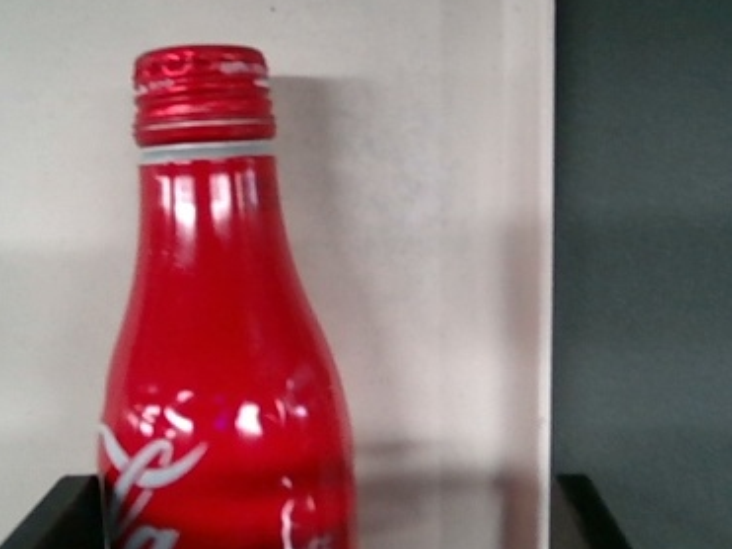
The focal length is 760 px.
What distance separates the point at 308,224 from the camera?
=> 18.9 centimetres.
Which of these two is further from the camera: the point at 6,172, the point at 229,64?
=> The point at 6,172.
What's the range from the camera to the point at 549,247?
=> 18.8 centimetres.
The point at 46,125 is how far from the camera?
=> 18.4 centimetres.
